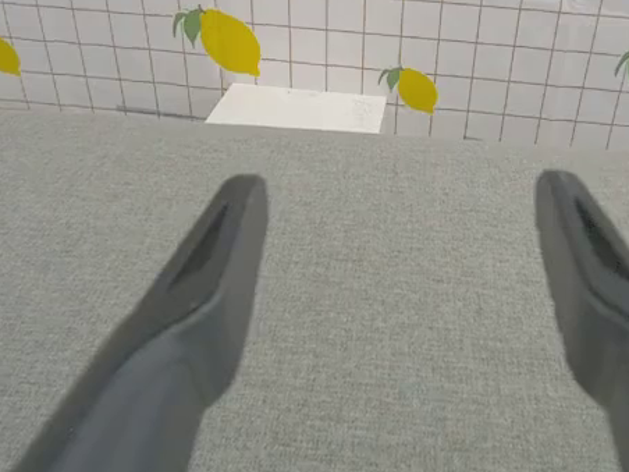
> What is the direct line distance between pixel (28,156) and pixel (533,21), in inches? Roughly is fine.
Best guess: 26 in.
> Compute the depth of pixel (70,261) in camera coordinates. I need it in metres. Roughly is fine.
About 0.31 m from the camera.
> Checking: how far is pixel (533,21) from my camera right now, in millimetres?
Pixel (533,21) sits about 815 mm away.
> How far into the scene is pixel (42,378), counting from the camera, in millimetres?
The camera is 256 mm from pixel (42,378).
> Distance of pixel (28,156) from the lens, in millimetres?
Estimated at 388 mm.
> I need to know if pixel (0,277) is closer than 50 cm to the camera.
Yes
